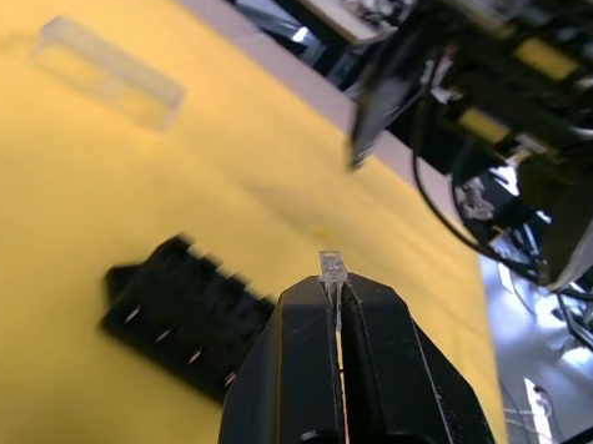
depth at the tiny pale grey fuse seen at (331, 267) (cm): 9.5
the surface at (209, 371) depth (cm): 19.1
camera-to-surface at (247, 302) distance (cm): 20.8
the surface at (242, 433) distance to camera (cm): 5.9
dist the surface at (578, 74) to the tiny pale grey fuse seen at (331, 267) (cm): 13.2
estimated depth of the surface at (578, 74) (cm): 17.2
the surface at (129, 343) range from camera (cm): 18.9
